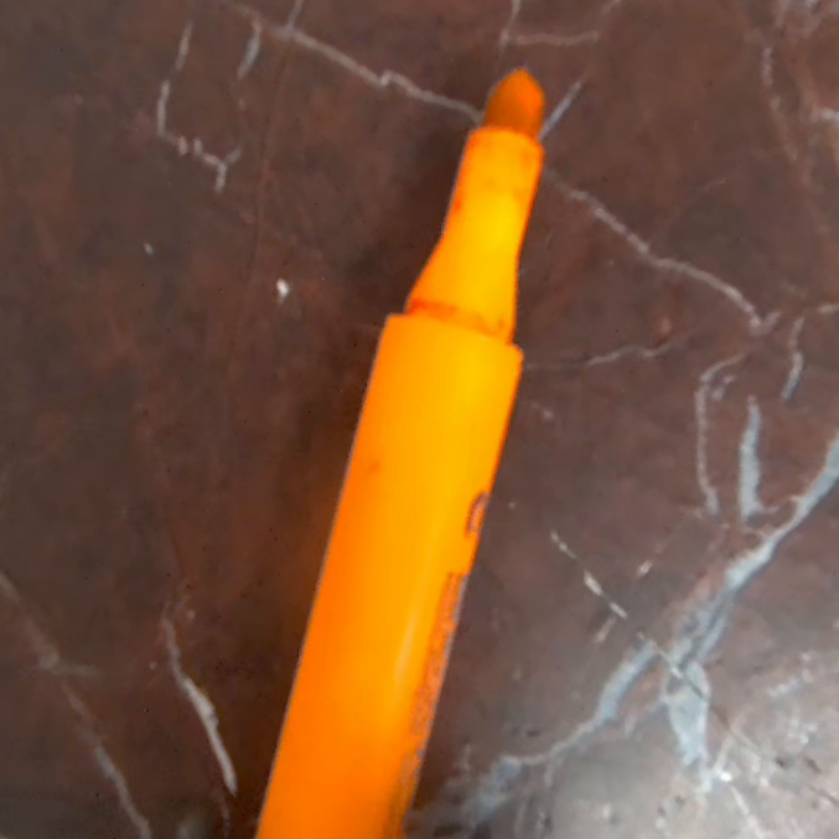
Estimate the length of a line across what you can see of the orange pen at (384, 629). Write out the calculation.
True size ≈ 1.4 cm
Edges: (312, 611), (448, 645)
Apparent size = √((448 - 312)² + (645 - 611)²) = 140 px
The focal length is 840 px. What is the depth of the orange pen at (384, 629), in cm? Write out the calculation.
Depth = focal length · true size / apparent size = 840 · 1.4 / 140 = 8.4 cm
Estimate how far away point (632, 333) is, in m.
0.096
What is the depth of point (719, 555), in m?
0.098
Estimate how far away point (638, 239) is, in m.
0.096
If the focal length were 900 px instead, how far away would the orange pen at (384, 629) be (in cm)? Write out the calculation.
Depth = focal length · true size / apparent size = 900 · 1.4 / 140 = 9.0 cm
